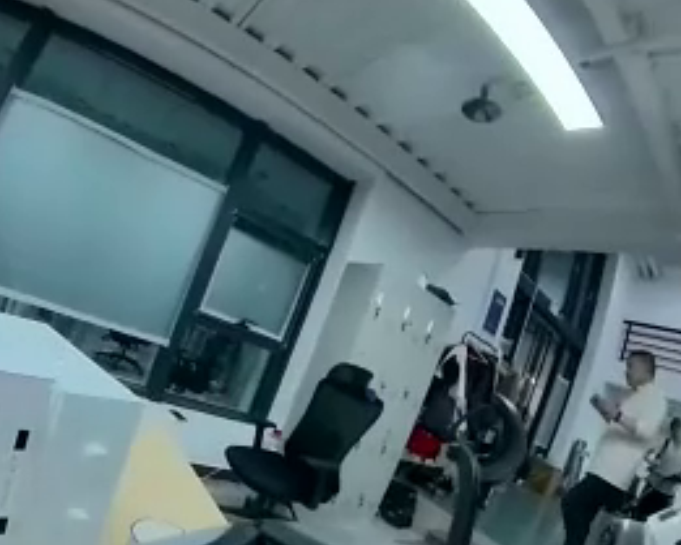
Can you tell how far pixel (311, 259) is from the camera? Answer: 10.6 ft.
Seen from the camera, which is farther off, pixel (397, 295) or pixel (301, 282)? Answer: Pixel (301, 282).
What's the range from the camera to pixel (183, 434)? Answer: 7.7 ft.
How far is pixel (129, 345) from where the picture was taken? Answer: 7.8 ft.
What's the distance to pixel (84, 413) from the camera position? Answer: 1.0 ft.
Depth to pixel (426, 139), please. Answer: 10.0 ft.
